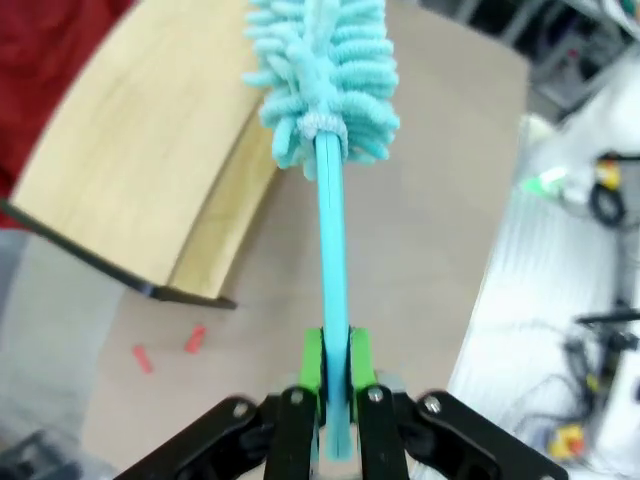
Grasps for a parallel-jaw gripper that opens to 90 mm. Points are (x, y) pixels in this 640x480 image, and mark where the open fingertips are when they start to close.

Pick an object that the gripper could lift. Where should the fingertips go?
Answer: [[93, 283], [108, 244]]

